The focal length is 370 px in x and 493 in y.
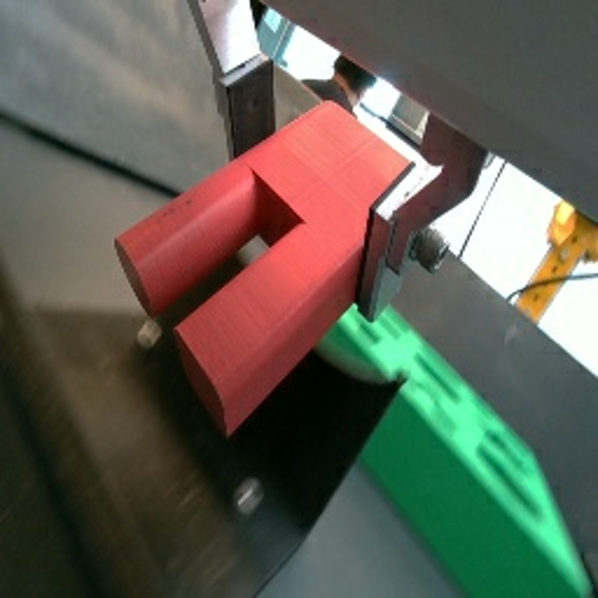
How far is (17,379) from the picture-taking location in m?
0.126

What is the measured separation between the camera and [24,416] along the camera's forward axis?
0.389 feet

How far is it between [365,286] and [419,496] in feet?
0.500

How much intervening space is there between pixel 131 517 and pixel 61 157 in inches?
9.79

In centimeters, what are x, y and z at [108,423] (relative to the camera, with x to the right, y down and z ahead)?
(-6.7, 3.4, 13.2)

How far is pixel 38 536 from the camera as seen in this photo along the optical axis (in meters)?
0.101

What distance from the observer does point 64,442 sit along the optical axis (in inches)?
4.66

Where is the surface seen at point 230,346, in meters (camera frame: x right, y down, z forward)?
(-0.018, 0.010, 0.105)

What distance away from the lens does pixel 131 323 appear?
0.596 ft

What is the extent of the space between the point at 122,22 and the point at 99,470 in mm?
355

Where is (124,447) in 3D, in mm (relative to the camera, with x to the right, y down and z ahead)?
(-60, 40, 130)

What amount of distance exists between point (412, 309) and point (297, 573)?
1.483 ft

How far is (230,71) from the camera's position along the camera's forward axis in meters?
0.146

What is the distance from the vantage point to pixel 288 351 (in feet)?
0.376

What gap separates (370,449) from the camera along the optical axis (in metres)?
0.246

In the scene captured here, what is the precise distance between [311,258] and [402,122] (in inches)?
114.09

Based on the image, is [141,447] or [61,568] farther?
[141,447]

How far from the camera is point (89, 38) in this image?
317mm

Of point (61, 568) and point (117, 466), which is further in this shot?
point (117, 466)

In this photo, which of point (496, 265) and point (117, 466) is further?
point (496, 265)

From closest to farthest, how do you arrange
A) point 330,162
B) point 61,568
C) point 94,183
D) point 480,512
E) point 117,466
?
point 61,568
point 117,466
point 330,162
point 480,512
point 94,183

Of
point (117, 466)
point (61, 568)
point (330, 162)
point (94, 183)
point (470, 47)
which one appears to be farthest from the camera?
point (94, 183)

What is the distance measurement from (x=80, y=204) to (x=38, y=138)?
0.226ft
